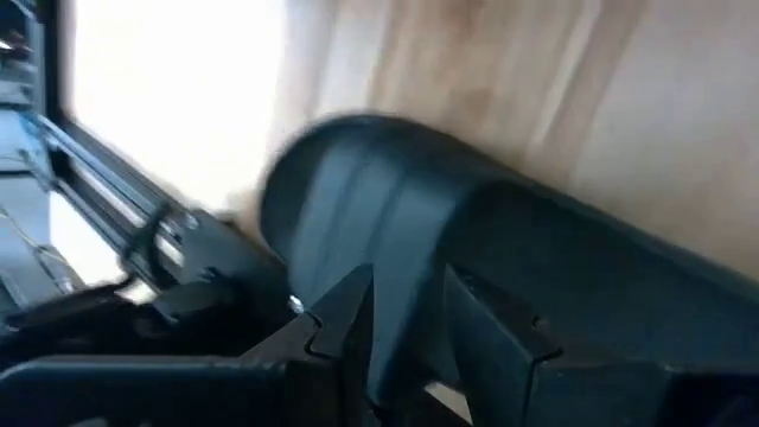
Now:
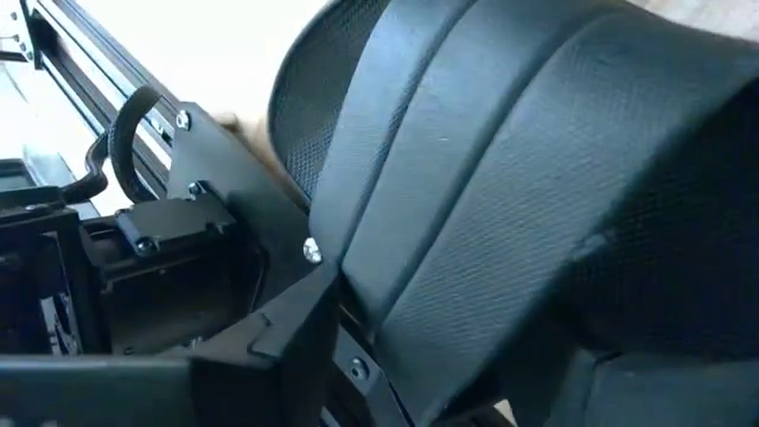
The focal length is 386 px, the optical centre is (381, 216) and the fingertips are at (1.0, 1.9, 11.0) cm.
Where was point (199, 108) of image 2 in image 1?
[206, 213]
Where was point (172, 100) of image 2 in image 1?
[183, 210]
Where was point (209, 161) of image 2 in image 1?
[214, 251]
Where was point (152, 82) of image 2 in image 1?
[164, 197]
